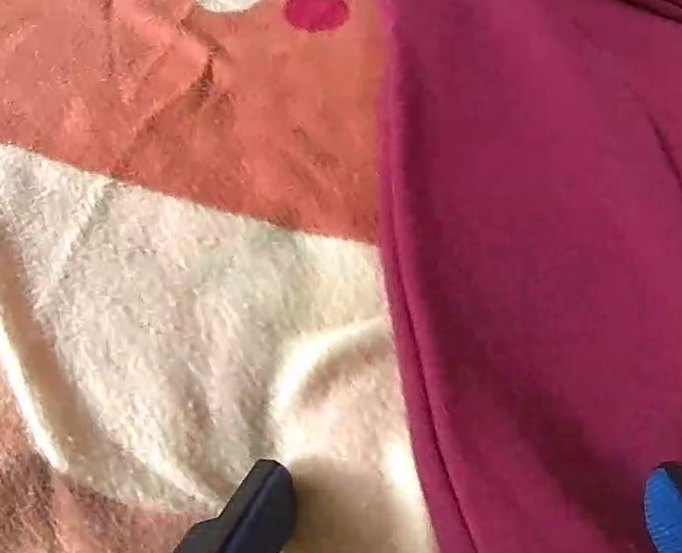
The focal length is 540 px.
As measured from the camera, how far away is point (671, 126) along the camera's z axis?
195 millimetres

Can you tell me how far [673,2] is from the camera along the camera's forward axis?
0.252 meters

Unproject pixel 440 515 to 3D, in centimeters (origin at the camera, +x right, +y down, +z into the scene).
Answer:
(2.0, 5.2, 10.7)

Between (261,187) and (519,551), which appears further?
(261,187)

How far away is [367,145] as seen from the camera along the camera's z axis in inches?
6.82

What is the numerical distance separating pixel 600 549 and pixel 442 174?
11.5cm

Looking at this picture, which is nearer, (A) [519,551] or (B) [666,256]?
(A) [519,551]

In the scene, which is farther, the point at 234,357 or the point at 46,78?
the point at 46,78

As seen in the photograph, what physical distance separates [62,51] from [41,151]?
53mm

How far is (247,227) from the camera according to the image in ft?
0.495

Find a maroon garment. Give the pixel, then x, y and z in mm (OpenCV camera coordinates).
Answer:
(612, 224), at (87, -18, 157)

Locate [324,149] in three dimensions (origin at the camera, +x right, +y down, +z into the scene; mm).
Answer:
(-6, -41, 169)

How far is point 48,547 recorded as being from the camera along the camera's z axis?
4.01 inches

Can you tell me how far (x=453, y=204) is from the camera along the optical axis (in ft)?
0.505

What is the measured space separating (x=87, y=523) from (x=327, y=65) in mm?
167

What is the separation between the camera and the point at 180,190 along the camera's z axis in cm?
15.4

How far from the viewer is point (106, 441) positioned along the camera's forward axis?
116 millimetres

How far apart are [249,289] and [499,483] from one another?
80mm
